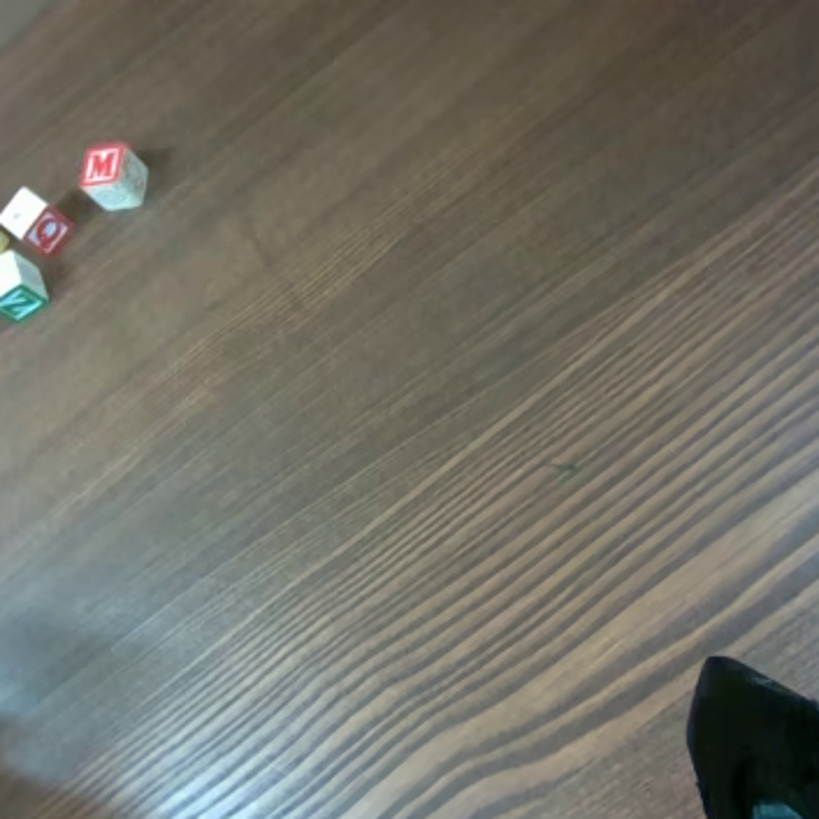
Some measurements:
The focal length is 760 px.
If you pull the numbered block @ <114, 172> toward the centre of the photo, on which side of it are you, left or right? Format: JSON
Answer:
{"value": "right"}
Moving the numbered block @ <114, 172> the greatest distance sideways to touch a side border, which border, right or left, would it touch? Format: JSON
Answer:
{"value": "right"}
